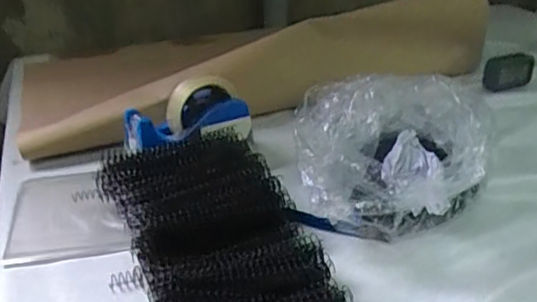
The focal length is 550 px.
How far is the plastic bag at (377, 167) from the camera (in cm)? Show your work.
Endpoints: (297, 154), (489, 154)
Actual size ≈ 20.8 cm
Size in the image = 489 - 297 = 192 px
Depth = focal length · actual size / size in the image = 550 · 20.8 / 192 = 59.6 cm
